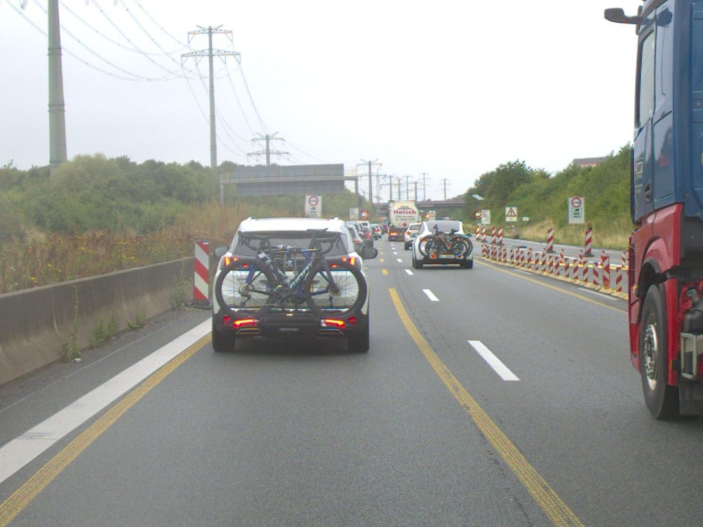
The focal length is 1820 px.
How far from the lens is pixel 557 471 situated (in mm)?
11473

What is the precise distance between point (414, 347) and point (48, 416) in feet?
27.9

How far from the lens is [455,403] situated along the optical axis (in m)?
15.6

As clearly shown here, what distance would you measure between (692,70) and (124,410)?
205 inches

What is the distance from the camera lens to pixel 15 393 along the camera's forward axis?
15.9 metres

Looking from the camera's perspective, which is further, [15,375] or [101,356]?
[101,356]

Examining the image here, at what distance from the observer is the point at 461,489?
10538 mm

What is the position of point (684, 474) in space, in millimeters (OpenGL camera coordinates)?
(2061, -1298, -11347)

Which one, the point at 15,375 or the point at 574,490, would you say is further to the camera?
the point at 15,375

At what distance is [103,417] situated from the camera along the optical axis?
14094mm

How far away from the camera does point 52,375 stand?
17.7m

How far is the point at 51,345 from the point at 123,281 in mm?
6246

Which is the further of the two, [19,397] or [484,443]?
[19,397]

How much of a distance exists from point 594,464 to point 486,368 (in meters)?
7.68

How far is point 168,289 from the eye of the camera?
97.1 feet

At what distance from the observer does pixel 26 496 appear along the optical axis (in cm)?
1017

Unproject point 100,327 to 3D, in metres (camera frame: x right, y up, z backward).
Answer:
(-3.01, -0.77, -21.81)

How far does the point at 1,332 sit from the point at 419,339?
8.79 metres

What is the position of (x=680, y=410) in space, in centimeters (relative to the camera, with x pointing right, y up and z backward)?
(239, -107, -1333)

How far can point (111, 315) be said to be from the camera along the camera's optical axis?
22870 mm

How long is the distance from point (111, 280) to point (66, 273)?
2.29 metres

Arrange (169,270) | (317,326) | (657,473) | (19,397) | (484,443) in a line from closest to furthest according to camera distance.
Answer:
(657,473)
(484,443)
(19,397)
(317,326)
(169,270)

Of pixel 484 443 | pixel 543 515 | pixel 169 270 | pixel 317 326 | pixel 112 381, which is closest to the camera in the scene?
pixel 543 515
